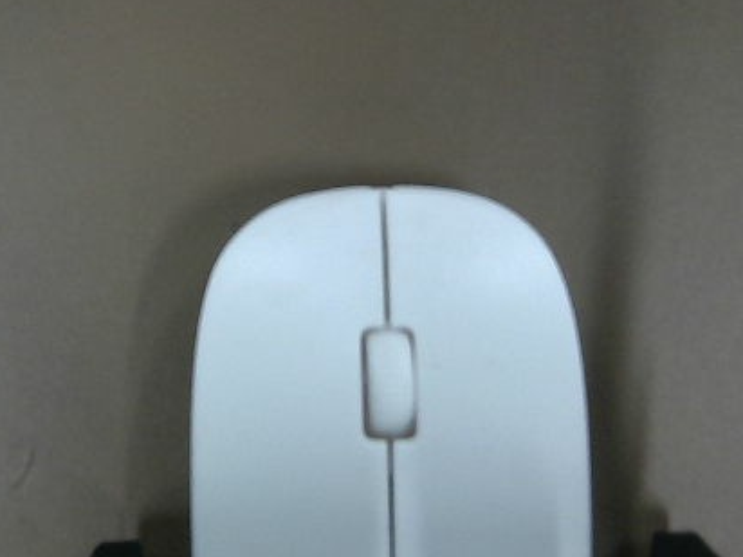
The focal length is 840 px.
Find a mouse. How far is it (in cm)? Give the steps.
Location: (392, 465)
Endpoints: (192, 436), (587, 436)
Size in pixels = 587 - 192 = 395 px
Real size ≈ 5.6 cm
Distance = focal length × real size / size in pixels = 840 × 5.6 / 395 = 11.9 cm
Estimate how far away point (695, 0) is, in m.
0.129
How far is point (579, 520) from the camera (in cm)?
11.9
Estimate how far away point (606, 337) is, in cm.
13.7
